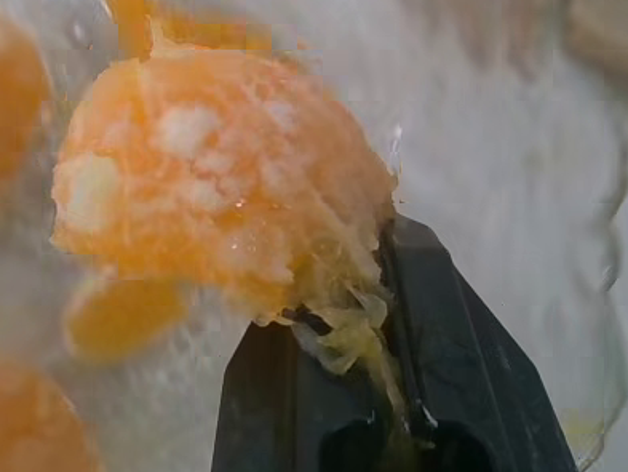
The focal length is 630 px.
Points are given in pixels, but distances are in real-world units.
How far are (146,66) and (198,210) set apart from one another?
22 millimetres

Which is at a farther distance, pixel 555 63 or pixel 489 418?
pixel 555 63

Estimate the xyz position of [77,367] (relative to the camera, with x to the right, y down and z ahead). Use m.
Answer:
(-0.055, 0.030, 0.147)

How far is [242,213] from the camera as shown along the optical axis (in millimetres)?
69

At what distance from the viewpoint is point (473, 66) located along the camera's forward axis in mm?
166

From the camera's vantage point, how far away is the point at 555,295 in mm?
166

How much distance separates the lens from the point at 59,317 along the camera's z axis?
147 mm

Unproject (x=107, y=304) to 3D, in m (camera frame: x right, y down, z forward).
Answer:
(-0.047, 0.015, 0.142)

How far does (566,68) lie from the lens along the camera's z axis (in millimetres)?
164

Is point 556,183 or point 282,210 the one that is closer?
point 282,210

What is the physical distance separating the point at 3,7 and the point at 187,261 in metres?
0.110

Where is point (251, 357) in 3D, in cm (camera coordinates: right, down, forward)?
(-0.7, 1.3, 6.8)

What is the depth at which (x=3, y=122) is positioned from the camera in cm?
13.7

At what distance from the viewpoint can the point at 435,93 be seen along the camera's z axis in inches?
6.48

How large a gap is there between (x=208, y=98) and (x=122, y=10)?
9.4 centimetres

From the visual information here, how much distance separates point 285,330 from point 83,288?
0.090 metres

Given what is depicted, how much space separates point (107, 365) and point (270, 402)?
93 millimetres

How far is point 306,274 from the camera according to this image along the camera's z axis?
0.071 meters

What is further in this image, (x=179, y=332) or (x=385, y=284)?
(x=179, y=332)

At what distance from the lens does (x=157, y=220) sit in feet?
0.231

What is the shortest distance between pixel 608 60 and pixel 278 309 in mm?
129
